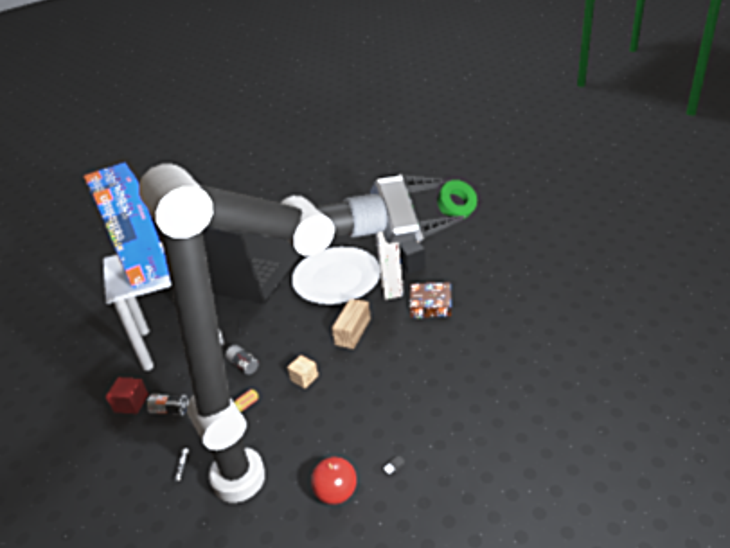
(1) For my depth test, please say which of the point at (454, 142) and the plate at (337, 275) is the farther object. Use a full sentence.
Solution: Of the pair the point at (454, 142) and the plate at (337, 275), the one farther out is the point at (454, 142).
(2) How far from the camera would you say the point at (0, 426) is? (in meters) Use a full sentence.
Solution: The camera sees the point at (0, 426) at a depth of 1.26 m.
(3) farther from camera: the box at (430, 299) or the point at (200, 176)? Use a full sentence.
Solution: Between the box at (430, 299) and the point at (200, 176), the object deeper in the scene is the point at (200, 176).
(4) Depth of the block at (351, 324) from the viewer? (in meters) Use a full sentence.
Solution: The distance between the lens and the block at (351, 324) is 1.30 m.
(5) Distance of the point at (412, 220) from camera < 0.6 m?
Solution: no
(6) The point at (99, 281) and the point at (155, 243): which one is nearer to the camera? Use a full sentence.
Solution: The point at (99, 281) and the point at (155, 243) differ in depth, and the closer of them is the point at (155, 243).
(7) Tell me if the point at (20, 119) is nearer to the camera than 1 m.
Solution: no
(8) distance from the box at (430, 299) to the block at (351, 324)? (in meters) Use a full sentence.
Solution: The distance from the box at (430, 299) to the block at (351, 324) is 0.18 m.
